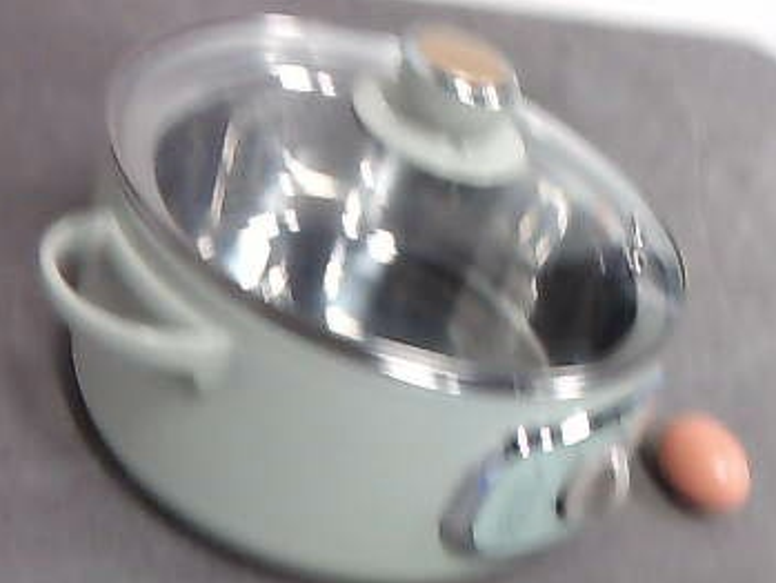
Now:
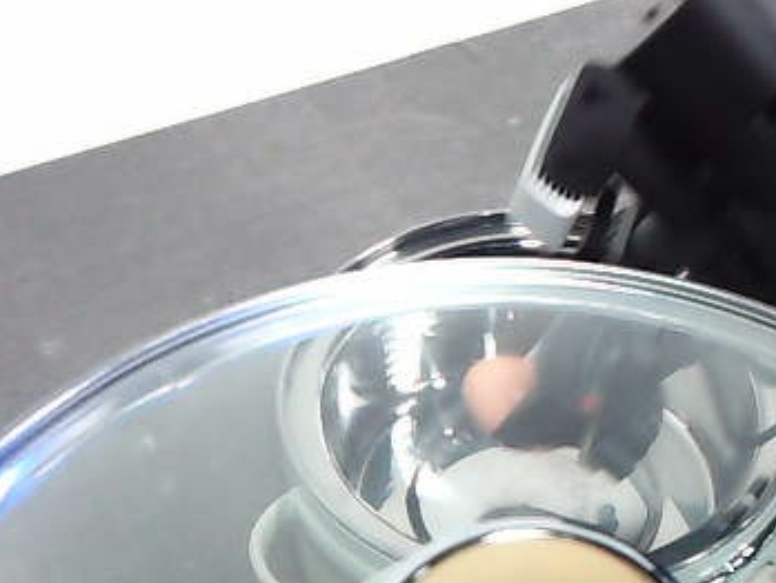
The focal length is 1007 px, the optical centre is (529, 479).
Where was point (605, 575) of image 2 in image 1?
moved
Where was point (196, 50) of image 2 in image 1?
out of view
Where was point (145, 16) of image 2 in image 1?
out of view
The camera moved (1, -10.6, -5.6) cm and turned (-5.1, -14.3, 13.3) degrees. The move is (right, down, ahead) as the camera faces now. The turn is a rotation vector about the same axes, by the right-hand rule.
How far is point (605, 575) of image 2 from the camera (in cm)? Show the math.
In image 1: it moved, so can't triangulate
Estimated depth ≈ 11.1 cm
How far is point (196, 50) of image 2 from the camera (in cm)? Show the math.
In image 1: out of view, so can't triangulate
Estimated depth ≈ 74.8 cm
